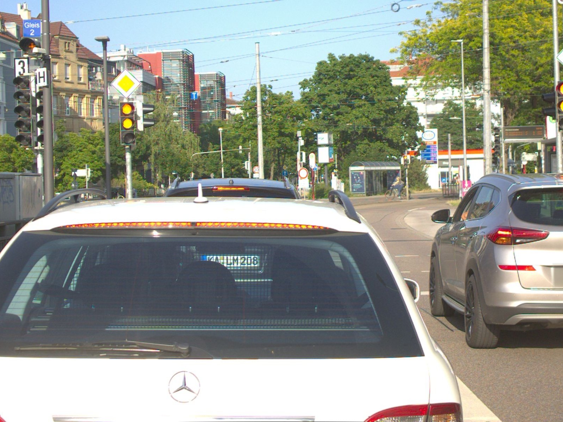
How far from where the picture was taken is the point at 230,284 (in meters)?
3.51

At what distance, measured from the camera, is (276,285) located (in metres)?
3.63

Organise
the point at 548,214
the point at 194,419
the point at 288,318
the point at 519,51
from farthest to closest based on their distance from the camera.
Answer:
the point at 519,51 > the point at 548,214 > the point at 288,318 > the point at 194,419

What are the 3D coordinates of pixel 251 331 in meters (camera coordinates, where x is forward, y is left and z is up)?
(3.37, 0.08, -0.34)

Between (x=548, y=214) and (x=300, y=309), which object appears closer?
(x=300, y=309)

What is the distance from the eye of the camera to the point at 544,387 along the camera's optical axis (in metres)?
9.33

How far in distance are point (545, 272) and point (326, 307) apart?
756cm

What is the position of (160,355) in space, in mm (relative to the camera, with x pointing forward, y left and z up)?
(3380, 338, -401)

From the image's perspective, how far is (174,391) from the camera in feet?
10.9

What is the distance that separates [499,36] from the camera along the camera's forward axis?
66619 millimetres

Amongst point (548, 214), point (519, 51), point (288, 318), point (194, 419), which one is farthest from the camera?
point (519, 51)

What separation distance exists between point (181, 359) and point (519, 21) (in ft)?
220

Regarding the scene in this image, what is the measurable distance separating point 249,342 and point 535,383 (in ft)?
20.7

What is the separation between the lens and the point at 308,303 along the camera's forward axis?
3.51m

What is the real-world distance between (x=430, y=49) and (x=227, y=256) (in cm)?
6875

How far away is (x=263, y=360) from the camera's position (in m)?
3.33

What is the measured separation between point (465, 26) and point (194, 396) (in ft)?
218

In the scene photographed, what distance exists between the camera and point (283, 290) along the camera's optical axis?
3.71m

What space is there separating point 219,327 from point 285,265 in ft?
0.94

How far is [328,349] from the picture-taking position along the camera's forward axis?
11.0 feet

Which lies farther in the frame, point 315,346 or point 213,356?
point 315,346

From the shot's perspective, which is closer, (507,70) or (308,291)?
(308,291)

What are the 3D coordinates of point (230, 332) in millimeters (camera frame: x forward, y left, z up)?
(3492, 148, -350)
